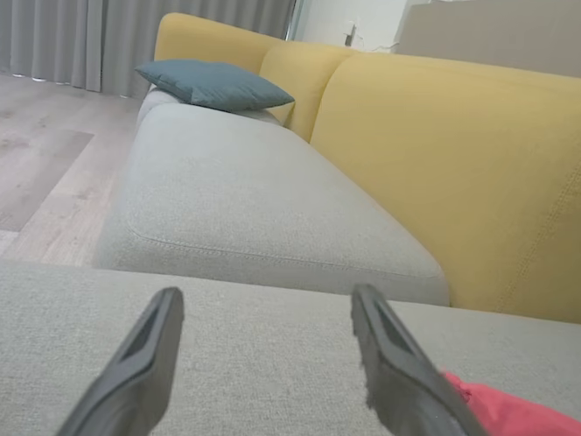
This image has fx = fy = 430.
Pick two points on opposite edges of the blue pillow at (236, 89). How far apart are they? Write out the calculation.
Actual size: about 64.7 cm
Endpoints: (137, 68), (292, 101)
Size in pixels = sqrt((292 - 137)^2 + (101 - 68)^2) = 158 px
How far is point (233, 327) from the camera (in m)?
0.356
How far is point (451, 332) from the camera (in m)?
0.439
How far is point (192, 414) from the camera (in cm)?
26.2
